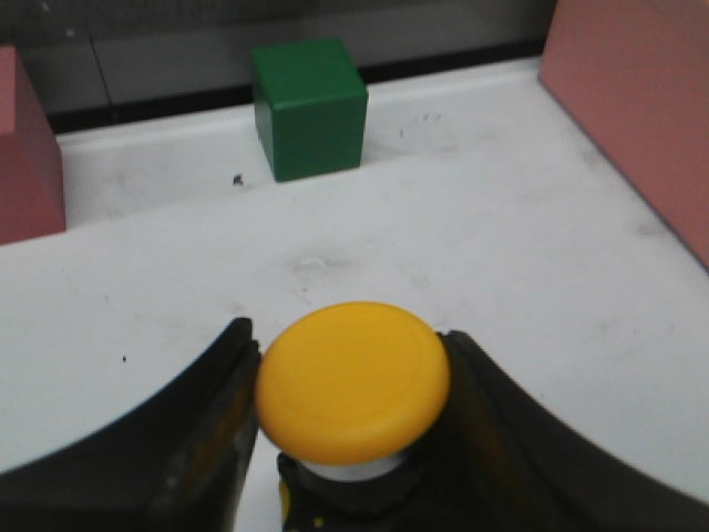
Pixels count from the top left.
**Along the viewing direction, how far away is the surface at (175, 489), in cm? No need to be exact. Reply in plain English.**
From the lens, the surface at (175, 489) is about 7 cm away.

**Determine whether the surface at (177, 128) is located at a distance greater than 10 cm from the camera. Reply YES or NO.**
YES

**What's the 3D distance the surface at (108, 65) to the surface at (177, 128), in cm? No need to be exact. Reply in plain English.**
Straight-line distance, the surface at (108, 65) to the surface at (177, 128): 5 cm.

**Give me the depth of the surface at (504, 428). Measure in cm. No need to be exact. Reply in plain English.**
The z-distance from the camera to the surface at (504, 428) is 8 cm.

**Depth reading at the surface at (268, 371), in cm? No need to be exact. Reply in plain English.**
Along the camera's viewing axis, the surface at (268, 371) is 11 cm out.

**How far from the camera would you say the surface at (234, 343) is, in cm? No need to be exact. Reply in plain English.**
From the lens, the surface at (234, 343) is about 11 cm away.

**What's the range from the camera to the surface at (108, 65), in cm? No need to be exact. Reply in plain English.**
From the lens, the surface at (108, 65) is about 29 cm away.

